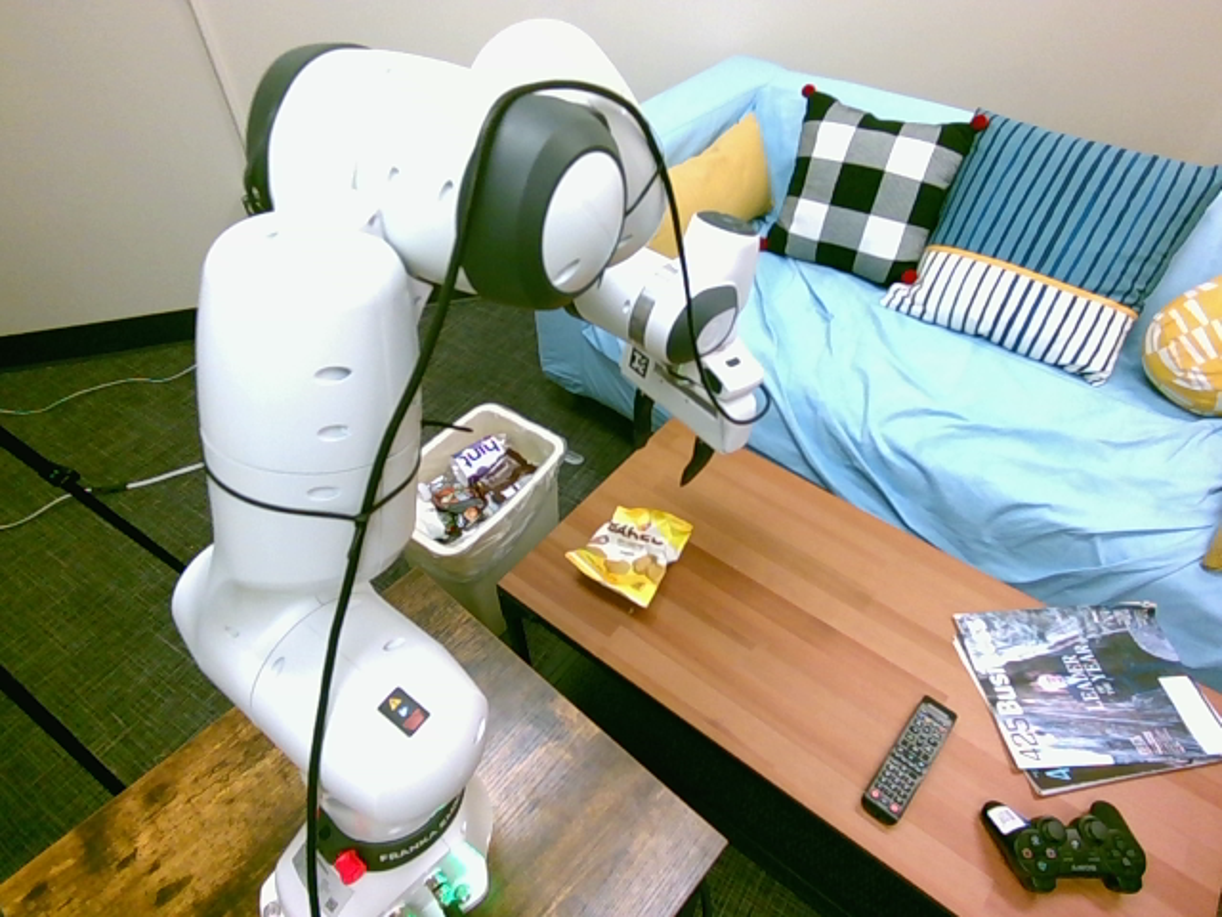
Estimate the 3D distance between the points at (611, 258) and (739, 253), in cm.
25.3
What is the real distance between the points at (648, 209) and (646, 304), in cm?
20.8
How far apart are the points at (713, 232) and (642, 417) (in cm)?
30.2
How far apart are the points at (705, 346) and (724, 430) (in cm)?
13.7
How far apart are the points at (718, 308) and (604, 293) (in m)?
0.12
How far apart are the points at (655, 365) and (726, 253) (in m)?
0.21
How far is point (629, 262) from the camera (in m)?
0.74
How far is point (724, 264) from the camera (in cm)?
74.8
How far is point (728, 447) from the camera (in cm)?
86.9
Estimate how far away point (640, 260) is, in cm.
74.3
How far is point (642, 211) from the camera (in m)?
0.52
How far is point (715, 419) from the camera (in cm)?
86.9
